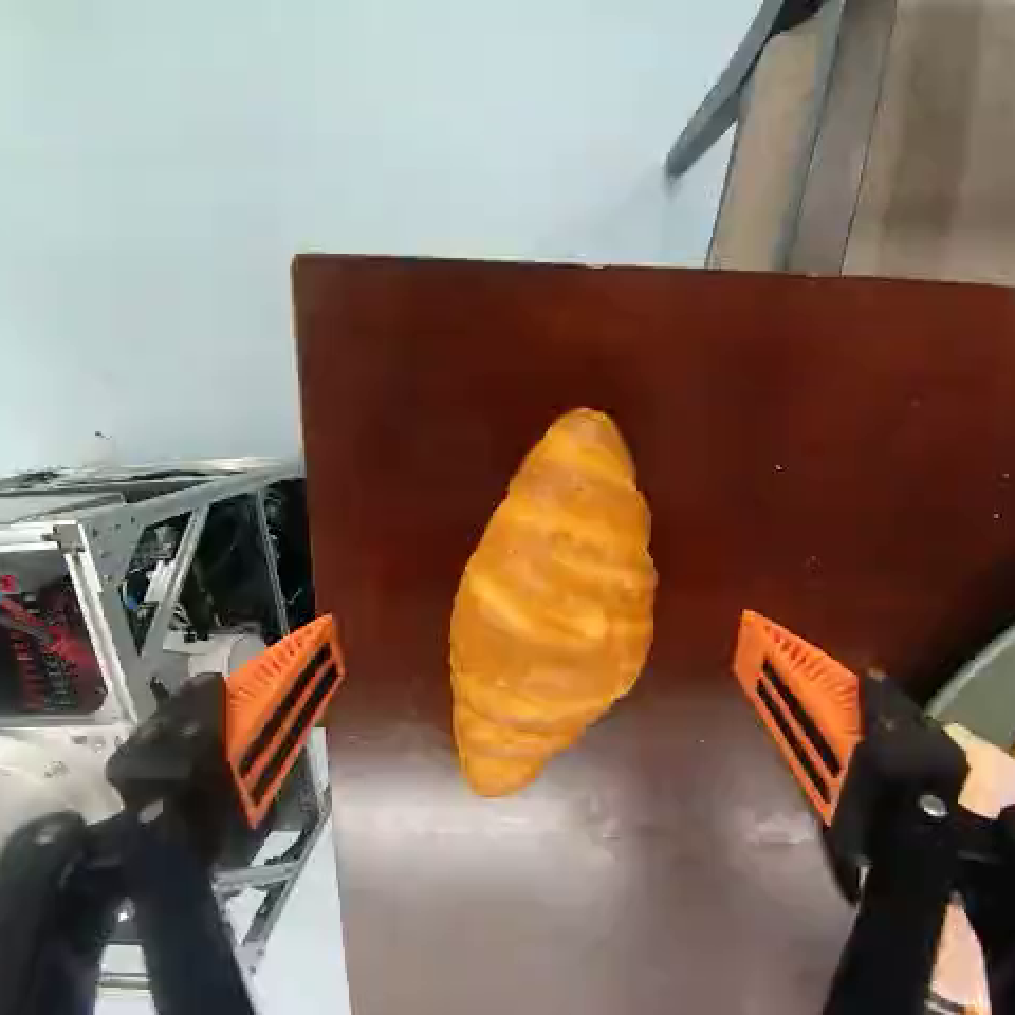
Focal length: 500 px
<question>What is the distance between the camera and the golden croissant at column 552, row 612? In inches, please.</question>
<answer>6.0 inches.</answer>
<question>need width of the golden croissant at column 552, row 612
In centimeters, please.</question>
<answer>6.4 centimeters.</answer>
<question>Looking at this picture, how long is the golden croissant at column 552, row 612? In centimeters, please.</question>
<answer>11.2 centimeters.</answer>
